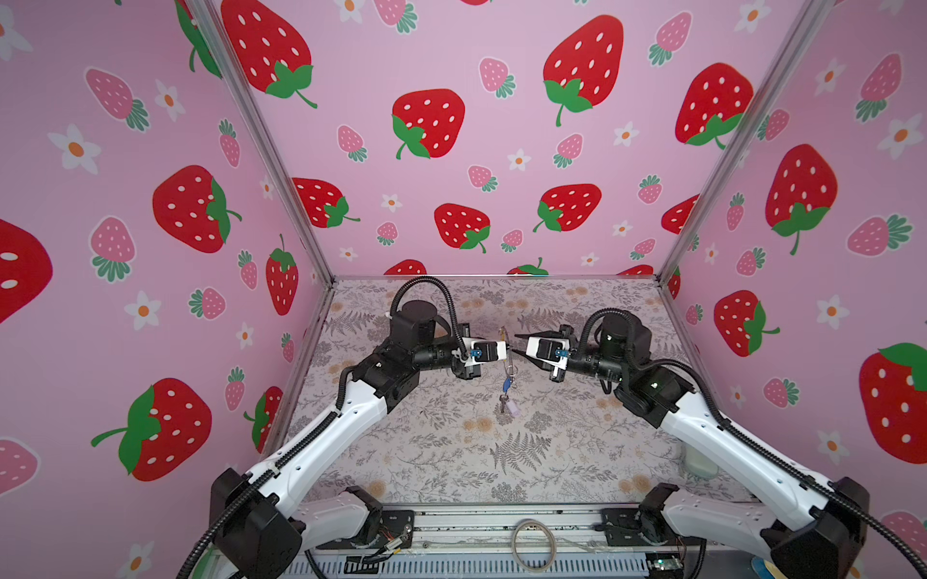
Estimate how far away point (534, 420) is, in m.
0.917
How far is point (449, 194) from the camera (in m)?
1.036
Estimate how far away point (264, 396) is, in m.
0.925
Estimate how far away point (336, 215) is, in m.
1.085
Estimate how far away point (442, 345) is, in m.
0.614
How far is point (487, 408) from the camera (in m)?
0.935
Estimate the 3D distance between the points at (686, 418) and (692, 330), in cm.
76.2
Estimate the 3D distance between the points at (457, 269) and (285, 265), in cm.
53.9
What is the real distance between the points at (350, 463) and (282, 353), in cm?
38.3
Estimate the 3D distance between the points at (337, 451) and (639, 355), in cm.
45.5
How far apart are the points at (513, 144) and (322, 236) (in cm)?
65.5
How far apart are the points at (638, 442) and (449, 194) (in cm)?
84.3
